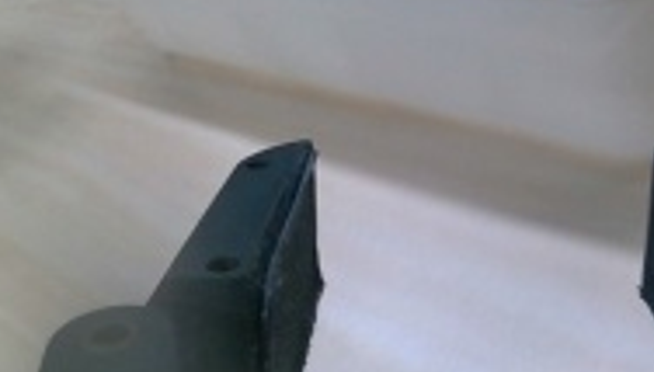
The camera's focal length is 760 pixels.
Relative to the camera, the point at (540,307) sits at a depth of 21 cm.
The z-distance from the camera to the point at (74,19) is 46 cm.
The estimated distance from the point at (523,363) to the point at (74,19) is 36 cm.
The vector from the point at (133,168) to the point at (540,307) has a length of 20 cm.
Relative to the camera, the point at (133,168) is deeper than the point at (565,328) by 13 cm.
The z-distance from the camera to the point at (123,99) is 38 cm.
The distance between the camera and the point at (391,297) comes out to 24 cm.
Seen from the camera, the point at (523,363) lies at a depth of 20 cm.
